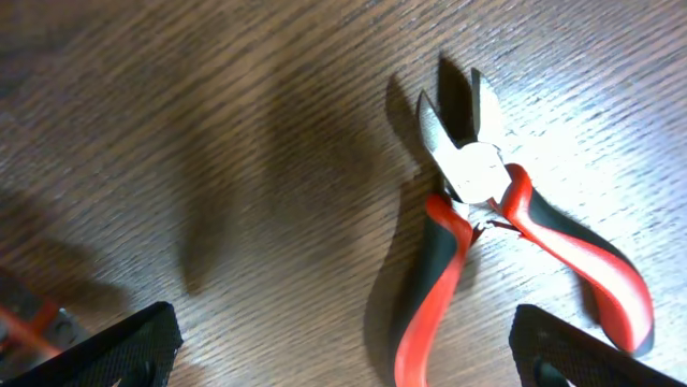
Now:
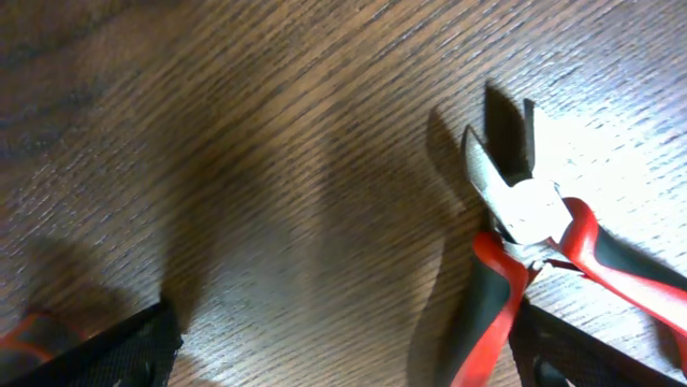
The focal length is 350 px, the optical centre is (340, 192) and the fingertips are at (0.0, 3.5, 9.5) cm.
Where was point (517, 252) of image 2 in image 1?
[463, 211]
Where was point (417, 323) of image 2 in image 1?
[373, 283]
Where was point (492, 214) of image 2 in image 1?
[443, 177]
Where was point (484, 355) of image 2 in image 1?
[432, 309]
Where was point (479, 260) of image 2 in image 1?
[430, 219]
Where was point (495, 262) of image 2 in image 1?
[444, 220]
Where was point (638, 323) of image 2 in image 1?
[567, 282]
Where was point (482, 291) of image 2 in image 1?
[432, 249]
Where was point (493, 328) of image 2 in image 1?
[440, 282]
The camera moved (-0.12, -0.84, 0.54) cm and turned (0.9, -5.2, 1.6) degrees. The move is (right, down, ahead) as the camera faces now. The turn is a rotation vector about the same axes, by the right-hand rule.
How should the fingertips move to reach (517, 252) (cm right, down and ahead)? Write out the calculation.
Match in image 1: (463, 211)
Lens distortion: small
Without the rotation = (463, 211) rotated by (-0.9, 5.2, -1.6) degrees = (501, 213)
Parallax in y = 213 − 252 = -39 px
Pixels from centre = 213 − 192 = 21 px
Depth = (focal length × move down − pixels from centre × move ahead) / parallax = (350 × (-0.84) − 21 × 0.54) / (-39) = (-294 − 11.34) / (-39) = -305.34 / (-39) = 7.8 cm
Right of the camera = (x − centre x) × depth / focal length = (517 − 340) × 7.8 / 350 = 3.9 cm
Down from the camera = (y − centre y) × depth / focal length = (252 − 192) × 7.8 / 350 = 1.3 cm
Offset = (right, down, depth) − fingertips = (3.9, 1.3, 7.8) − (0.0, 3.5, 9.5) = (3.9, -2.2, -1.7) cm
Would closing now pinch that exact spot? no
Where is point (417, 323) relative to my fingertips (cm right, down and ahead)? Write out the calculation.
Match in image 1: (373, 283)
Lens distortion: small
Without the rotation = (373, 283) rotated by (-0.9, 5.2, -1.6) degrees = (408, 289)
Parallax in y = 289 − 323 = -34 px
Pixels from centre = 289 − 192 = 97 px
Depth = (focal length × move down − pixels from centre × move ahead) / parallax = (350 × (-0.84) − 97 × 0.54) / (-34) = (-294 − 52.38) / (-34) = -346.38 / (-34) = 10.2 cm
Right of the camera = (x − centre x) × depth / focal length = (417 − 340) × 10.2 / 350 = 2.2 cm
Down from the camera = (y − centre y) × depth / focal length = (323 − 192) × 10.2 / 350 = 3.8 cm
Offset = (right, down, depth) − fingertips = (2.2, 3.8, 10.2) − (0.0, 3.5, 9.5) = (2.2, 0.3, 0.7) cm
Would closing now pinch that exact spot? maybe
